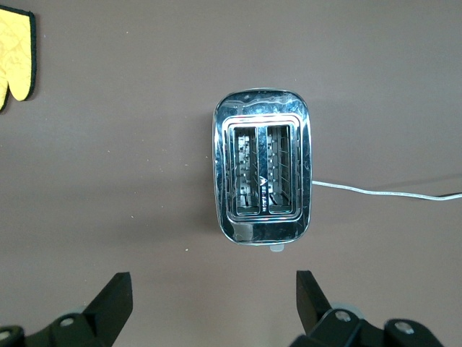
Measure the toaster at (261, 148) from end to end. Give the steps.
True size ≈ 24.5 cm
Opposite edges: (260, 89), (264, 244)
Apparent size = √((264 − 260)² + (244 − 89)²) = 155 px
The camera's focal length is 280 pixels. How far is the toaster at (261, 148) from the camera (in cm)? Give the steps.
Depth = focal length × true size ÷ apparent size = 280 × 24.5 ÷ 155 = 44.3 cm
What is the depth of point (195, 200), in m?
0.626
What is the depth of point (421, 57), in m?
0.586
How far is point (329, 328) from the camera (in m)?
0.098
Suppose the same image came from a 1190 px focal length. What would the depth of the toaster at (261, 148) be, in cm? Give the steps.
Depth = focal length × true size ÷ apparent size = 1190 × 24.5 ÷ 155 = 188.1 cm
